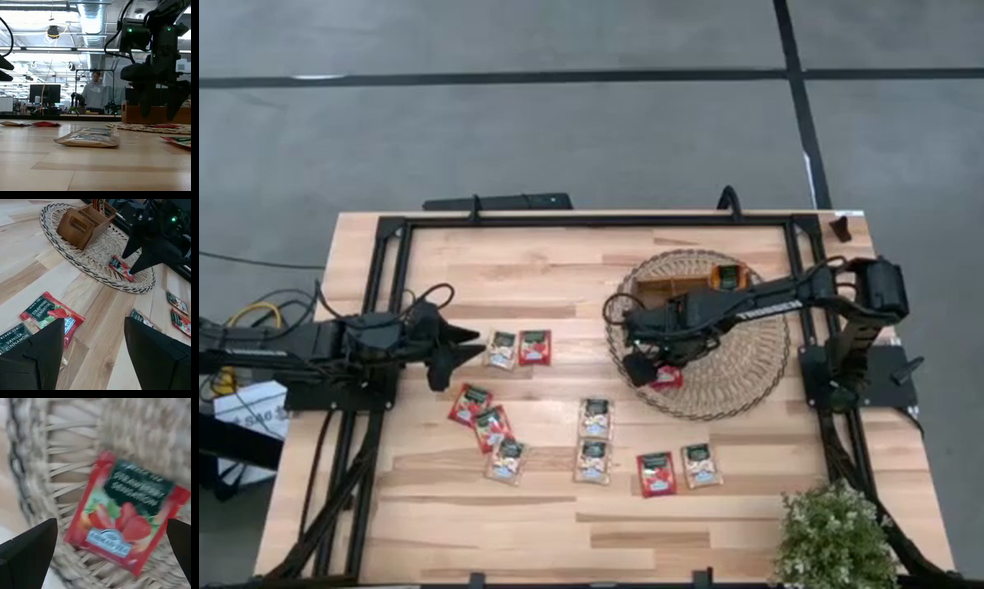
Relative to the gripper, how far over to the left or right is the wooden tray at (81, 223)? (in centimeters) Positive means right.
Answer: -0.7
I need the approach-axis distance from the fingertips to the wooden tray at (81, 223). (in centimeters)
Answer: 30.8
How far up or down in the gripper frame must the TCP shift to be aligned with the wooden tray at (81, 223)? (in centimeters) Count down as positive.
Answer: -7.7
